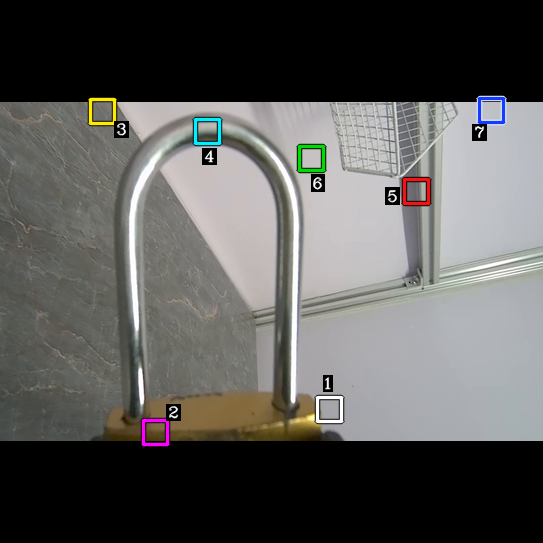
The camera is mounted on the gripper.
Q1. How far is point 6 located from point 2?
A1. approx. 21.5 in

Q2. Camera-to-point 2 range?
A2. approx. 3.0 in

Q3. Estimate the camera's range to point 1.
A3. approx. 28.9 in

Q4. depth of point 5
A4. approx. 25.4 in

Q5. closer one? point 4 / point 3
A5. point 4

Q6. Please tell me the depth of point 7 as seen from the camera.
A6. approx. 21.0 in

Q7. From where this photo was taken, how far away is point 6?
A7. approx. 22.5 in

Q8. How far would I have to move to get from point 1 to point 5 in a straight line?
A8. approx. 16.8 in

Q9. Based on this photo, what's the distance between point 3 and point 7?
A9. approx. 20.8 in

